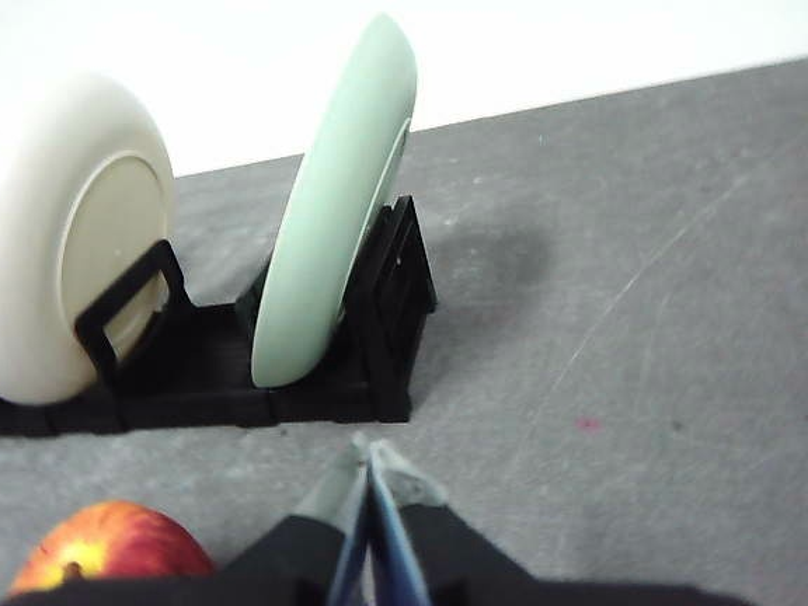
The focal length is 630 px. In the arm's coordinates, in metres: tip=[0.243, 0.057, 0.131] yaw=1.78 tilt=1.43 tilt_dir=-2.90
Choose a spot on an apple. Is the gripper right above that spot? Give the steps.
Apple: at (114, 539)
Going straight down, the gripper lands: below the image
Error right in the image: about -0.107 m
Error up in the image: about 0.055 m
Image right, in the arm's axes = (cos(yaw), sin(yaw)) = (cos(1.78), sin(1.78)) = (-0.208, 0.978)
Image up, in the arm's axes = (-sin(yaw), cos(yaw)) = (-0.978, -0.208)
Move = error right * image right + error up * image up = -0.107 * (-0.208, 0.978) + 0.055 * (-0.978, -0.208) = (-0.032, -0.116) m
Target = tip + move = (0.243, 0.057) + (-0.032, -0.116) = (0.211, -0.059) m
Distance to move = sqrt((-0.032)^2 + (-0.116)^2) = 0.120 m
Lined up (within 0.02 m)? 0.120 >= 0.02, so no
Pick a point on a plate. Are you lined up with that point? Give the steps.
Plate: at (341, 185)
Going straight down, the gripper lands: below the image
Error right in the image: about -0.007 m
Error up in the image: about 0.141 m
Image right, in the arm's axes = (cos(yaw), sin(yaw)) = (cos(1.78), sin(1.78)) = (-0.208, 0.978)
Image up, in the arm's axes = (-sin(yaw), cos(yaw)) = (-0.978, -0.208)
Move = error right * image right + error up * image up = -0.007 * (-0.208, 0.978) + 0.141 * (-0.978, -0.208) = (-0.136, -0.036) m
Target = tip + move = (0.243, 0.057) + (-0.136, -0.036) = (0.107, 0.021) m
Distance to move = sqrt((-0.136)^2 + (-0.036)^2) = 0.141 m
Lined up (within 0.02 m)? 0.141 >= 0.02, so no
